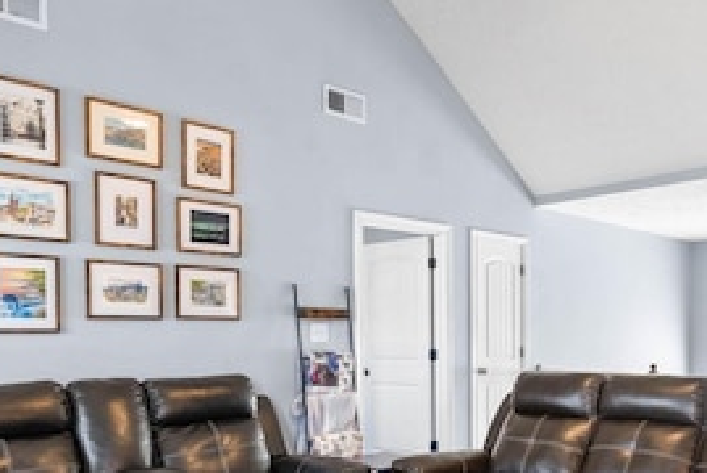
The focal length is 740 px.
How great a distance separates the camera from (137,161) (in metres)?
4.37

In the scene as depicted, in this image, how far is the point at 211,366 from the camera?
452 centimetres

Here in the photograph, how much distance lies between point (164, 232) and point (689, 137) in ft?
11.8

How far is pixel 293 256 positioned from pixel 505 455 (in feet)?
6.48

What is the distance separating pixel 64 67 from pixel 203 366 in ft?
5.67

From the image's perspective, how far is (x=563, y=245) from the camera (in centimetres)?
681

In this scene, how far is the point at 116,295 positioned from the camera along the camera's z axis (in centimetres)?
422

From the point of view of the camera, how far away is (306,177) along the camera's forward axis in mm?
5018

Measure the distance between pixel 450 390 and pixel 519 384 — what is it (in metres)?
1.80

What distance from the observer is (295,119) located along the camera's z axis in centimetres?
503

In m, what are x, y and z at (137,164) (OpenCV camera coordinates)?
(-1.12, -0.36, 4.38)

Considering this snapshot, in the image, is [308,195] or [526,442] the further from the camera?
[308,195]

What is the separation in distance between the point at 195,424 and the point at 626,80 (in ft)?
11.6

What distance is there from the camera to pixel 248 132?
4.82 metres

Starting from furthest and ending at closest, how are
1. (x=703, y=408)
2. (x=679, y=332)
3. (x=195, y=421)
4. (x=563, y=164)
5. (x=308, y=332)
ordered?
(x=679, y=332), (x=563, y=164), (x=308, y=332), (x=195, y=421), (x=703, y=408)

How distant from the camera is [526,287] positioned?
634 centimetres

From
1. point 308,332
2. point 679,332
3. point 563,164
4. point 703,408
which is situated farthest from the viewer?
point 679,332

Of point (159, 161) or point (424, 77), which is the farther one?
point (424, 77)

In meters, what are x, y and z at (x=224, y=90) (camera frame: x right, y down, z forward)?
(-0.71, -0.83, 4.75)

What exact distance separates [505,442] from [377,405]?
7.86 ft

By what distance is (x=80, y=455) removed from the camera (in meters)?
3.52

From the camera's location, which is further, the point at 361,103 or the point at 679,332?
the point at 679,332

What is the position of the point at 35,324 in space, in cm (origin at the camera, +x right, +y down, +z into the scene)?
(-152, 47, 395)
